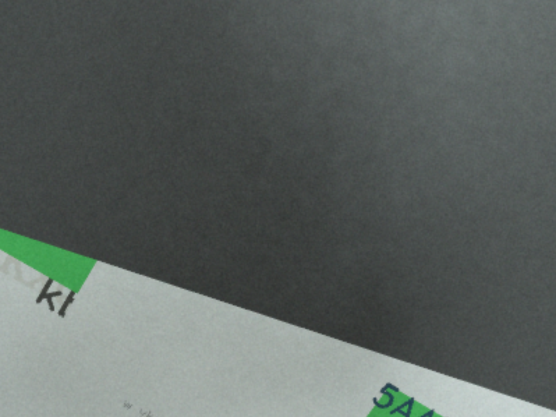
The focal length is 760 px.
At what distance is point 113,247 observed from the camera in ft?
0.73

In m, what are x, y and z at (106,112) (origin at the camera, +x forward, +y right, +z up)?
(0.211, -0.047, 0.026)

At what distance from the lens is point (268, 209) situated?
21.5 centimetres

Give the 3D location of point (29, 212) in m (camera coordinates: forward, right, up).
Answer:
(0.221, -0.071, -0.001)

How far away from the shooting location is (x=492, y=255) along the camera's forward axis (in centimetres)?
21.5

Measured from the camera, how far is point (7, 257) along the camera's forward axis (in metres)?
0.23

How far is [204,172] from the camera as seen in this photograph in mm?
214

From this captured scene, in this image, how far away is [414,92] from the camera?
20.3 centimetres

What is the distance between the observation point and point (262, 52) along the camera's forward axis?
203 millimetres

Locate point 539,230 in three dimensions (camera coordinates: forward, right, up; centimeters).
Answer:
(21.1, 7.5, -0.6)

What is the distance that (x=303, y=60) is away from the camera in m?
0.20

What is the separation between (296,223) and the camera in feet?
0.71
